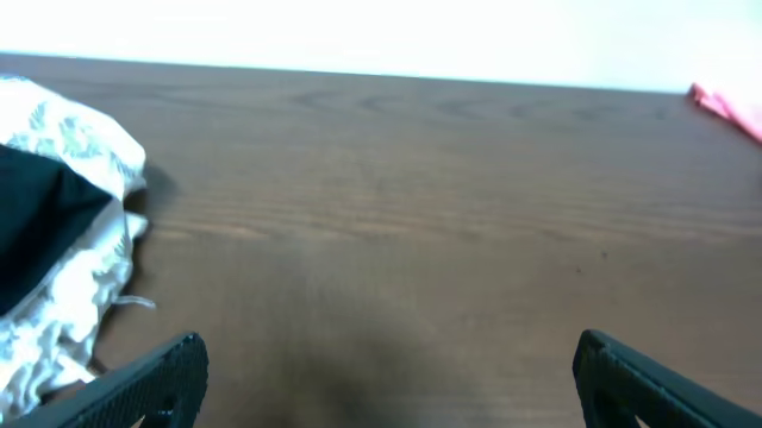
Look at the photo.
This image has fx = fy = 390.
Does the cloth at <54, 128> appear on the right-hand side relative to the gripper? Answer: Nope
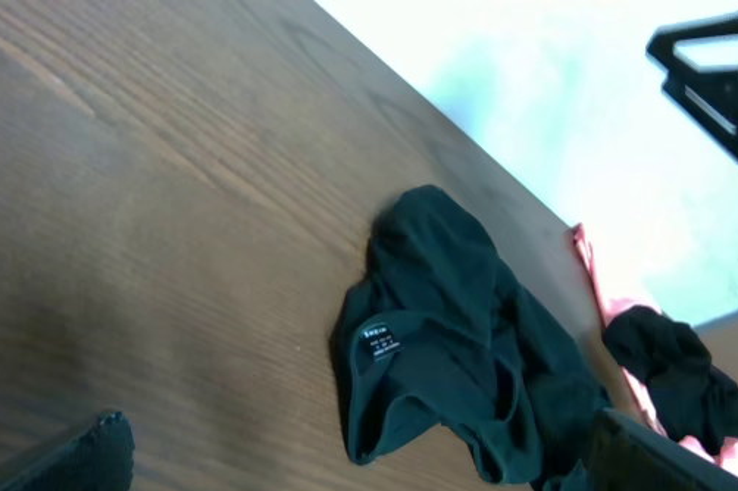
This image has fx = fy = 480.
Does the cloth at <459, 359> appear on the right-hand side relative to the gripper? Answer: Yep
